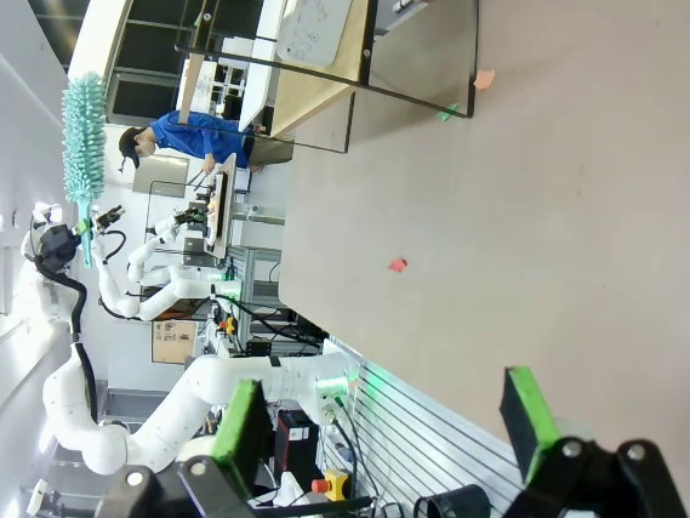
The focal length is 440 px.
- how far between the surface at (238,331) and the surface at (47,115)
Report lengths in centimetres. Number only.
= 310.6
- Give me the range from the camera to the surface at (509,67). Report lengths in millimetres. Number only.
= 454
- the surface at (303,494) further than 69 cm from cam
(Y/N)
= Y
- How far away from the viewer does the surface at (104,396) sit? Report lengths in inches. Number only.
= 189.3
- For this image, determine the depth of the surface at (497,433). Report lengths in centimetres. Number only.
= 42.9
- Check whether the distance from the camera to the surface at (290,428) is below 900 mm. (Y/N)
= N
